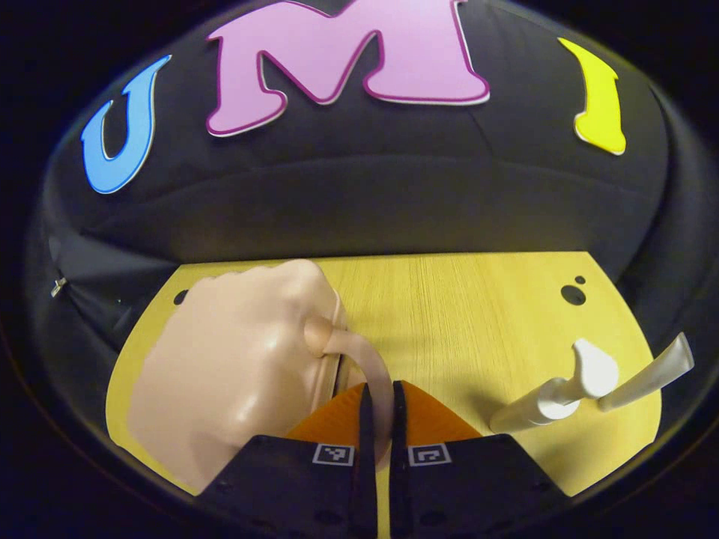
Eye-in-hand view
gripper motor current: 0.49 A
Q: Figure out whether the point at 555,384 or the point at 426,433 is nearer the camera.
A: point at 426,433
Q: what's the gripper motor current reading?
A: 0.49 A
Q: Say the depth of the wooden table at 459,314. Use centimeters. Just the number.
A: 35.1
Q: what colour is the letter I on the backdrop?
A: The letter I is yellow.
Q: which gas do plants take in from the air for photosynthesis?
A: Plants take in carbon dioxide.
Q: What distance is there between the white pump bottle at 556,392 and the wooden table at 459,314 (centimeters)? Just the number.
A: 24.6
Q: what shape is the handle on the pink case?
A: It's a curved, arch-like shape.
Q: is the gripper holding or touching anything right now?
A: Yes, its fingers are around the handle of the pale pink case.
